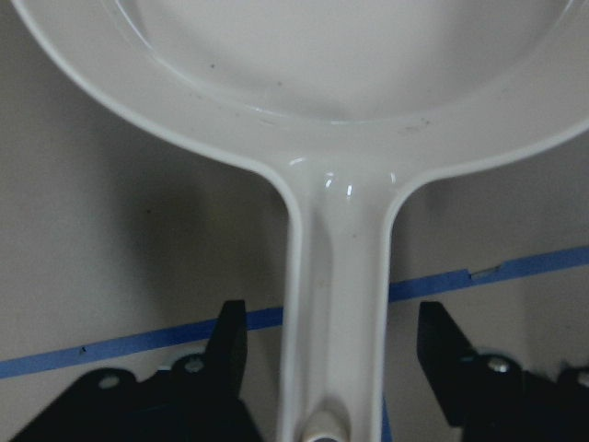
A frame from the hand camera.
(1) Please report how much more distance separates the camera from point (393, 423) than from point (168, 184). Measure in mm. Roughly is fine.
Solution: The gap is 36 mm.
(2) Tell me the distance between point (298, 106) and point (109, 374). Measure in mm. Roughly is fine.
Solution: It comes to 125 mm.
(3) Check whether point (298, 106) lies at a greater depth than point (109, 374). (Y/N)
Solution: Y
